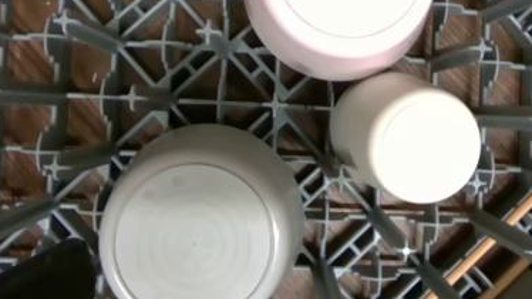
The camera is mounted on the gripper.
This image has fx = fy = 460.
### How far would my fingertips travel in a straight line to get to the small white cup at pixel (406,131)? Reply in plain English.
Distance is 0.14 m.

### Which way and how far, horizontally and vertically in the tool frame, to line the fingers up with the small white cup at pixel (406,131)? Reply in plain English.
It's 0.04 m right and 0.04 m down.

